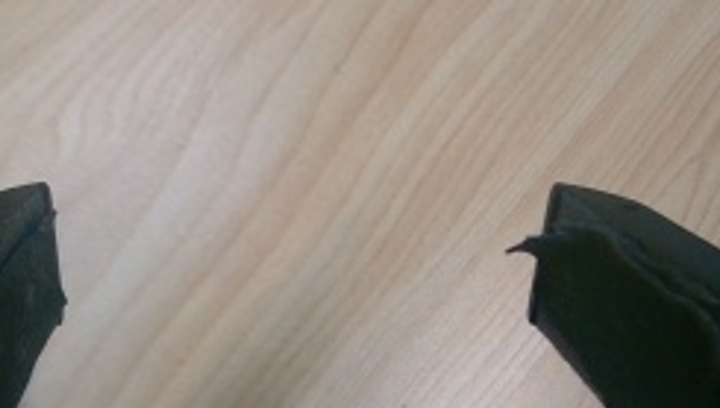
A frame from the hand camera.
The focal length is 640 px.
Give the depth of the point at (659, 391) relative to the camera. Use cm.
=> approx. 8.4cm
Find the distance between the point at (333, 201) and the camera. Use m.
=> approx. 0.196m
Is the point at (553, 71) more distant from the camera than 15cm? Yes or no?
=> yes
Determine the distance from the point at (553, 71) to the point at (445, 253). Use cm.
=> approx. 8.9cm
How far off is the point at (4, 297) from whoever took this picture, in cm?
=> approx. 7.8cm
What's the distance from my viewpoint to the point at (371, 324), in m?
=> approx. 0.182m
